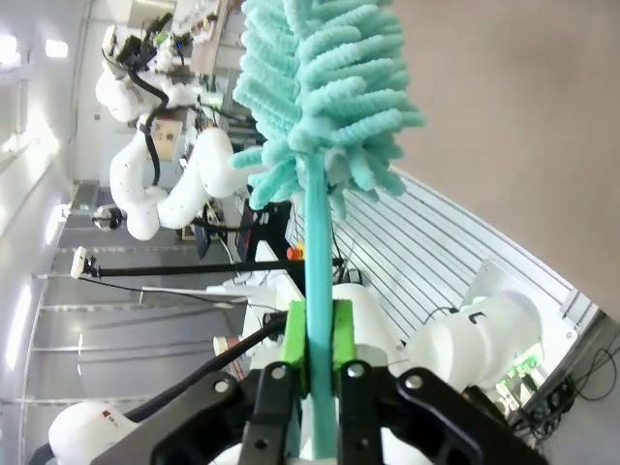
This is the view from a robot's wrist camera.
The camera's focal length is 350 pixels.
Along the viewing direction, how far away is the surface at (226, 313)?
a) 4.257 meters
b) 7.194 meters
a) 4.257 meters
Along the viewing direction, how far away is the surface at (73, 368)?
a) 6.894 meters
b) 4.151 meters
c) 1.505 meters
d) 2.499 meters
d) 2.499 meters
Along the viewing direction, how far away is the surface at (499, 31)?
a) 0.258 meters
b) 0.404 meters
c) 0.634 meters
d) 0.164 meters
b) 0.404 meters
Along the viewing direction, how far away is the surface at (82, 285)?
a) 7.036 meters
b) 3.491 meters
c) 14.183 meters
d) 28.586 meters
b) 3.491 meters
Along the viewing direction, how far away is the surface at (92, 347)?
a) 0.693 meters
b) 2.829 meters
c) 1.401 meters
b) 2.829 meters
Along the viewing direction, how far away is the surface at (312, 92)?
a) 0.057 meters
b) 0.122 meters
b) 0.122 meters
